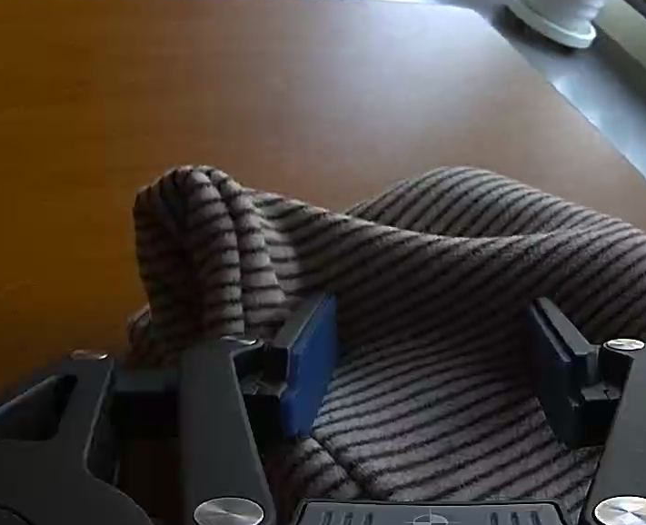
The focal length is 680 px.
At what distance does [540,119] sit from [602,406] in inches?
11.82

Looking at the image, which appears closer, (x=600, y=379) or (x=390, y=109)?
(x=600, y=379)

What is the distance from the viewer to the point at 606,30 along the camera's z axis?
1983 mm

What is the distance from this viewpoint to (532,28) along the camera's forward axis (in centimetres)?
190.4

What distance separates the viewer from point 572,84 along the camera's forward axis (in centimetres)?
173.3

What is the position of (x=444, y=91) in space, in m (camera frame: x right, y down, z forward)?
(0.065, -0.091, 0.352)

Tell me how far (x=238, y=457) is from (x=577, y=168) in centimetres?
31.5

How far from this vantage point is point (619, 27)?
193.9 cm

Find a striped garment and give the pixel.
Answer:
[472,253]

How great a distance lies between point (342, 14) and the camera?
1.214ft

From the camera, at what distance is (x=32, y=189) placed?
212 millimetres

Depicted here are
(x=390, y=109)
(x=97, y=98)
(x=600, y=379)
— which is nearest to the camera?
(x=600, y=379)

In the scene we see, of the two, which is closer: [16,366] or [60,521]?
[60,521]

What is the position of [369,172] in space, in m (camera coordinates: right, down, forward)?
(0.019, -0.038, 0.281)

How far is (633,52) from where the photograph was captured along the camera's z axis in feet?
6.305

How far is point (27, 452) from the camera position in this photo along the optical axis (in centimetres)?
7.4

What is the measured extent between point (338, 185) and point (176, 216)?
13.2cm

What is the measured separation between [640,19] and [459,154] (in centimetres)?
194.6
